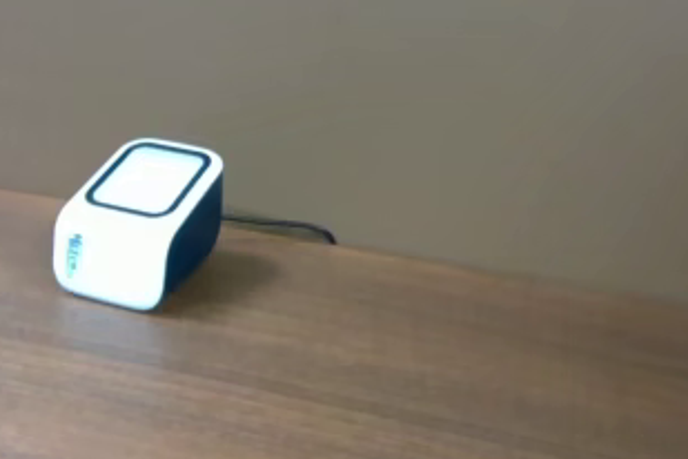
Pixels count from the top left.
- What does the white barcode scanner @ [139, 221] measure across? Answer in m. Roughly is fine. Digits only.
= 0.11
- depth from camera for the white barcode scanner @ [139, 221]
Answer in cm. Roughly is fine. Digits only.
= 50
